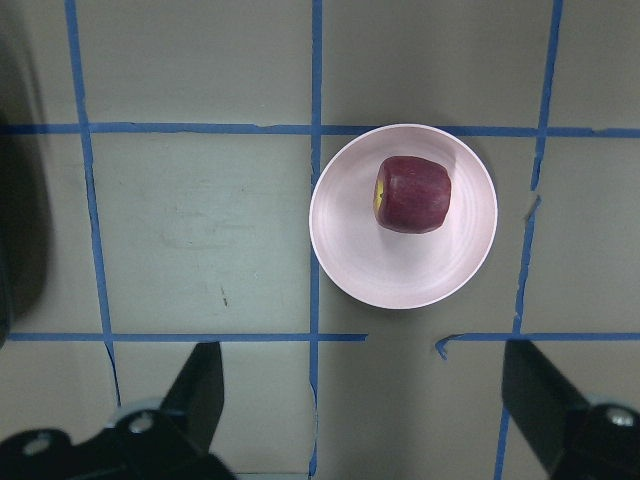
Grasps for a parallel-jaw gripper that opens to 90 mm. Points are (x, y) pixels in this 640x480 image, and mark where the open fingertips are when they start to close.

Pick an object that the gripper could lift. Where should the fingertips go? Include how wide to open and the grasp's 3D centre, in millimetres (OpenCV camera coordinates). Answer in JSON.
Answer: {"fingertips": [[368, 190], [454, 199]], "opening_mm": 85, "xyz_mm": [82, -43, 460]}

